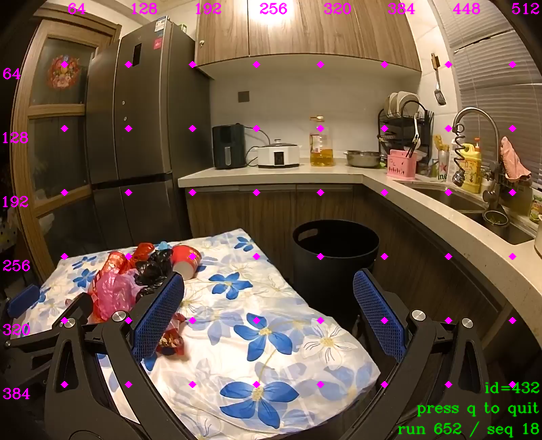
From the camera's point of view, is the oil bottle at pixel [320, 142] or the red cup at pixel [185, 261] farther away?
oil bottle
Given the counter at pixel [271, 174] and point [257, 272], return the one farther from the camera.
counter at pixel [271, 174]
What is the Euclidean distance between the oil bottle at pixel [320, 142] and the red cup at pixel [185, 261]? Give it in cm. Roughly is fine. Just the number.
111
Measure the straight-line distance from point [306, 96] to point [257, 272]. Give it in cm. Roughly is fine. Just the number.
136
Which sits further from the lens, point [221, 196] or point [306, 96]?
point [306, 96]
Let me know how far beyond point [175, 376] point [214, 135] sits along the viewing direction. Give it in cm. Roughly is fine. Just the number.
105
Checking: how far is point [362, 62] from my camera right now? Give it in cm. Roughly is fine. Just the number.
96
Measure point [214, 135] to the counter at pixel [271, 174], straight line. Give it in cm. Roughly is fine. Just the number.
57
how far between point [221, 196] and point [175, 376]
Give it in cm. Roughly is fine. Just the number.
93
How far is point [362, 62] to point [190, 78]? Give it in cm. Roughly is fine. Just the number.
112
